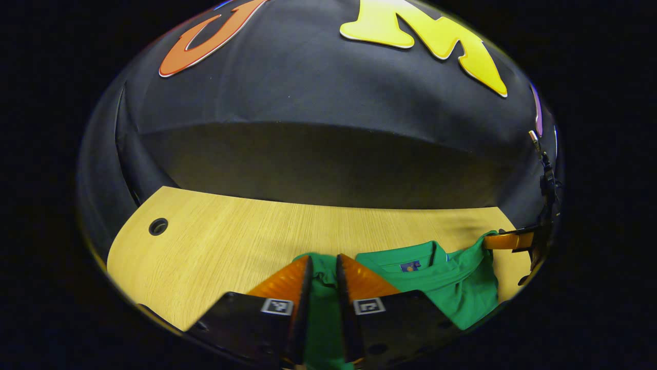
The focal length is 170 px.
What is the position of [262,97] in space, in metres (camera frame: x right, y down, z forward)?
(-0.090, -0.142, 0.186)

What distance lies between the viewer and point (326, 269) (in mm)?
185

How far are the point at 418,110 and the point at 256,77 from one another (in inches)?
9.44

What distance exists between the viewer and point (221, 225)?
9.46 inches

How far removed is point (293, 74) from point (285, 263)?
0.29 metres

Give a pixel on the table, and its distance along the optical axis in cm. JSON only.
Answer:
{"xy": [215, 252], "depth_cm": 19.2}

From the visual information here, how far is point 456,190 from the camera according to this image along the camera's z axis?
293 mm

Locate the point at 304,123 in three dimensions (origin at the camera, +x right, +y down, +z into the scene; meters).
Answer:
(-0.032, -0.101, 0.210)

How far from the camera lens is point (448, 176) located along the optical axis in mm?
264

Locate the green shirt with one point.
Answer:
[451, 288]

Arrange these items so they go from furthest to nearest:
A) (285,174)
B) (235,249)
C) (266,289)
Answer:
(285,174), (235,249), (266,289)

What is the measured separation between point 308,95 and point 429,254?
33.0cm

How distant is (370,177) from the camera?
0.887 feet

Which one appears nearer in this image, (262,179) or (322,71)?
(322,71)

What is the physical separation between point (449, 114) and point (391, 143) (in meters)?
0.12

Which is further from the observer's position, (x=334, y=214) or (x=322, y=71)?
(x=334, y=214)

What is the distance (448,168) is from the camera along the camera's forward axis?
9.87 inches

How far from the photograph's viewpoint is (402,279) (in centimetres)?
17.4

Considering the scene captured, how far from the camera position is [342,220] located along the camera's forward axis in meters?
0.29
